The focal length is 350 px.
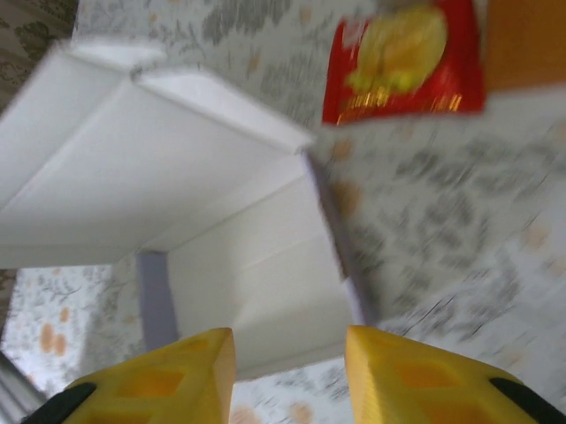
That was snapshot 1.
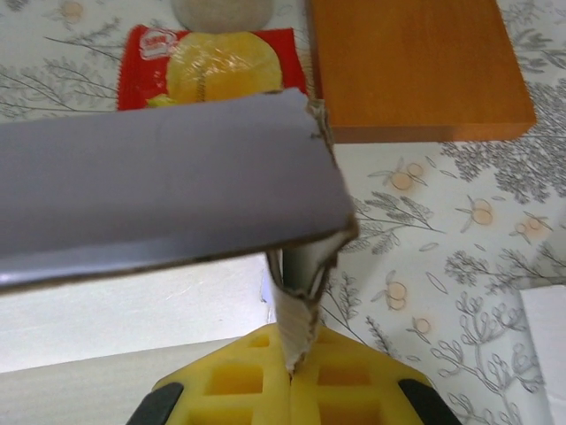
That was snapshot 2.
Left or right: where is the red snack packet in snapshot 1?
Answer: Right
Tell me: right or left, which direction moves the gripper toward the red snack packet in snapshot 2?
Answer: Left
